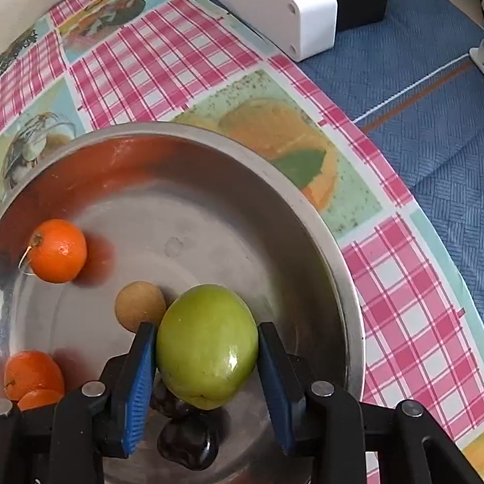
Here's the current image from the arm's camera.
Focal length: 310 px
Query: What's the green fruit at [206, 347]'s width, in m?
Result: Approx. 0.037 metres
Query: How far into the scene is the dark fruit at [189, 441], counting from the camera, in m?
Result: Approx. 0.122 metres
